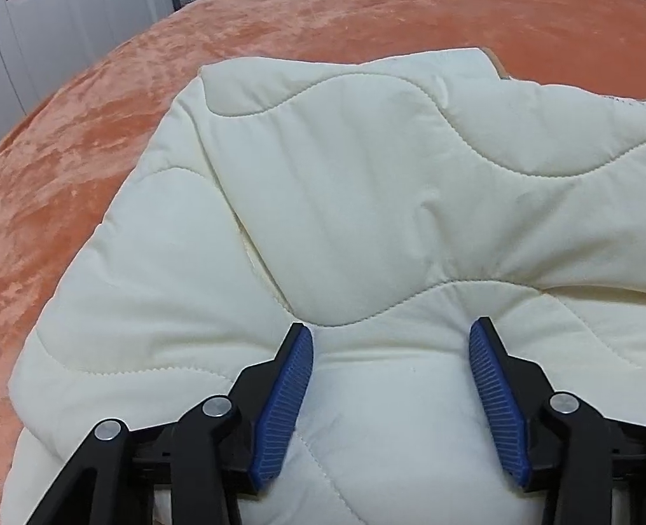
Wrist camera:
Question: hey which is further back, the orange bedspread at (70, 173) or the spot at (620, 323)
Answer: The orange bedspread at (70, 173), it's more distant.

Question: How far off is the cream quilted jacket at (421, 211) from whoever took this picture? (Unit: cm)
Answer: Approximately 12.0 centimetres.

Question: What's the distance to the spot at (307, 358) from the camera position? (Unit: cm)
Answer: About 10.9 centimetres from the camera.

